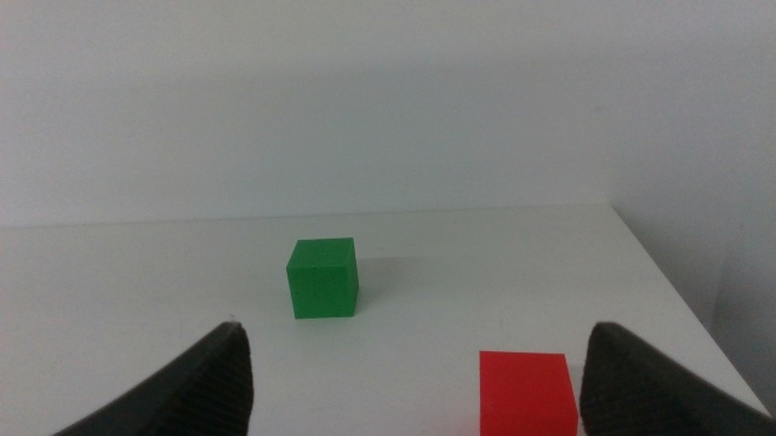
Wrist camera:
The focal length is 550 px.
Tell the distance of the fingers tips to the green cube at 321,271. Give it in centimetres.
32.7 cm
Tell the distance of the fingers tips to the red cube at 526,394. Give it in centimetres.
19.5 cm
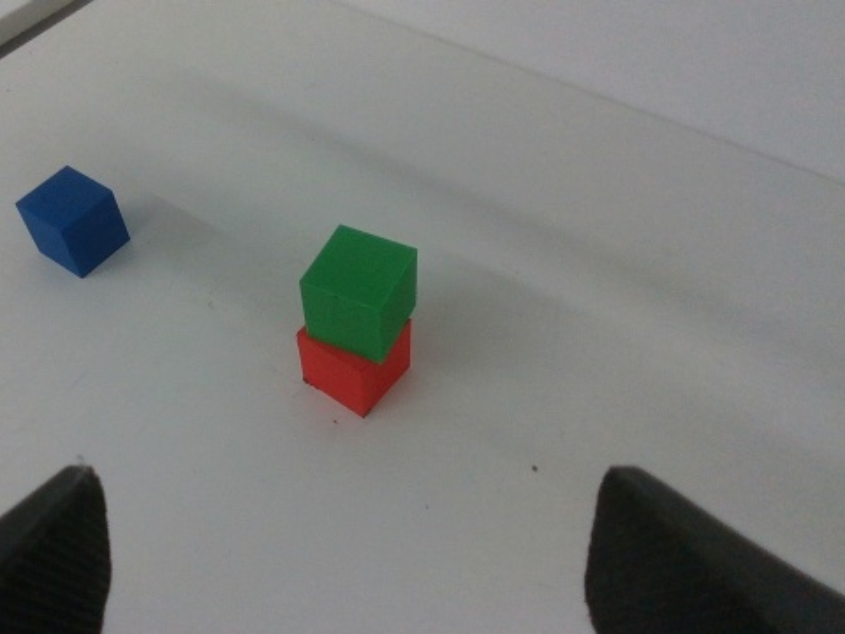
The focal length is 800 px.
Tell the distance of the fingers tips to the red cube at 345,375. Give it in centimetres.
35.4 cm
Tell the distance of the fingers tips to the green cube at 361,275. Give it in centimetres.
31.8 cm
